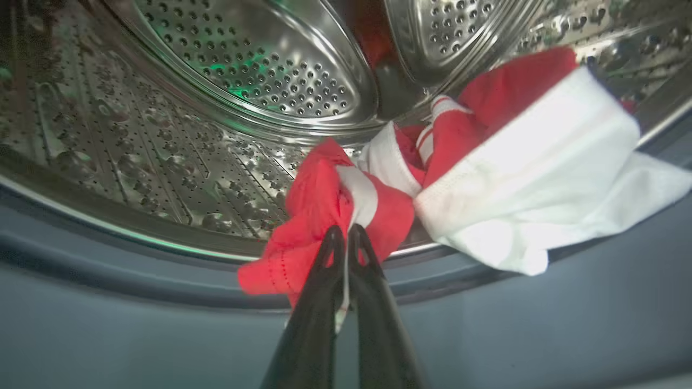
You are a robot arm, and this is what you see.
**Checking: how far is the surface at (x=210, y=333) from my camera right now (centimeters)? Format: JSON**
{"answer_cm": 14.5}

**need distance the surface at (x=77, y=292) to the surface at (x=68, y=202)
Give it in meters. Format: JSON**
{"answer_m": 0.057}

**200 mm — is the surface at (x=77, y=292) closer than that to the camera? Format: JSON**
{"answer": true}

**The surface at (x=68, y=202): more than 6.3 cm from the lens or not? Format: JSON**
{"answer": true}

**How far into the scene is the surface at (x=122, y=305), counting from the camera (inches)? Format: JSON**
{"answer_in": 5.2}

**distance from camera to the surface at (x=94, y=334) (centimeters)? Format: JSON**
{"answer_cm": 11.8}

